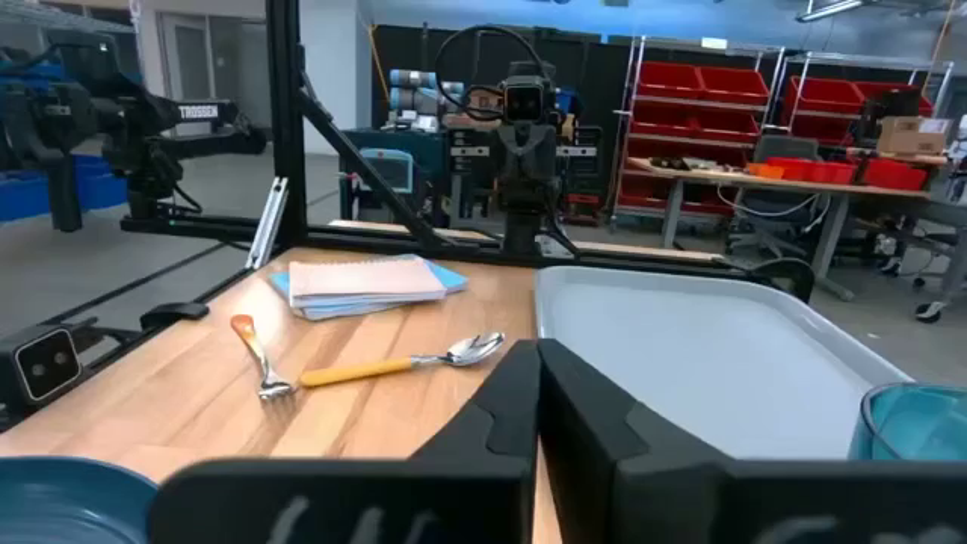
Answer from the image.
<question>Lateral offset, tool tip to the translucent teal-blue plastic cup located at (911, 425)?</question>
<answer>0.135 m to the right.</answer>
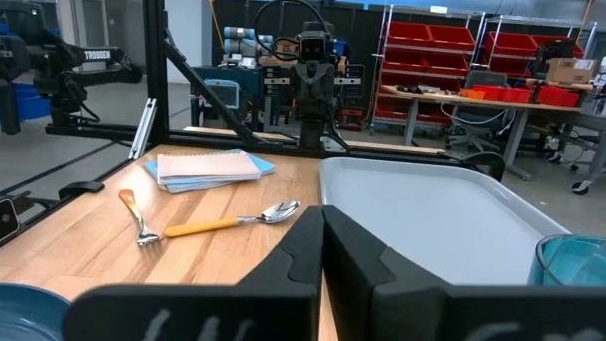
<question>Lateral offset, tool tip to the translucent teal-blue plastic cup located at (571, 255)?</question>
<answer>0.136 m to the right.</answer>
